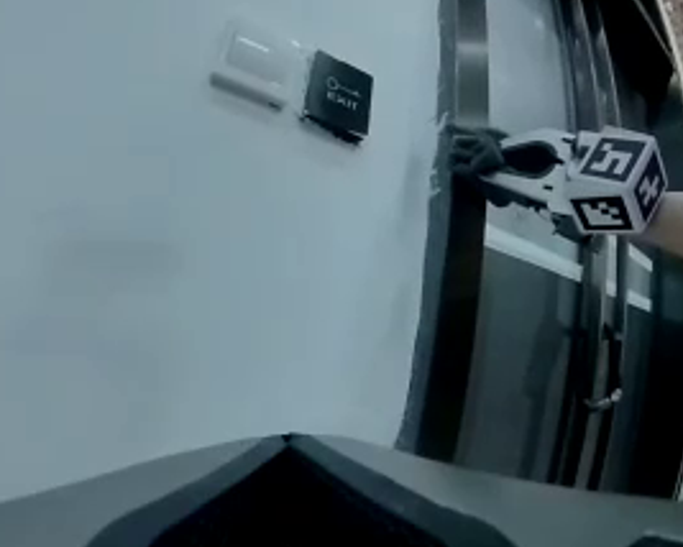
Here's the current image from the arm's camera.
The distance between the lens and the spot at <423, 103> is 19 inches.
The distance between the lens and the spot at <218, 157> is 13 inches.
The distance between the lens and the spot at <423, 88> is 19 inches.
The distance between the lens and the spot at <433, 162> is 19 inches.
The distance between the lens and the spot at <448, 254> is 18 inches.
The distance between the lens and the spot at <379, 359> is 17 inches.
The camera is separated from the spot at <295, 205> by 15 inches.
Measured point to point, the spot at <423, 103> and the spot at <295, 205> are 9 inches apart.
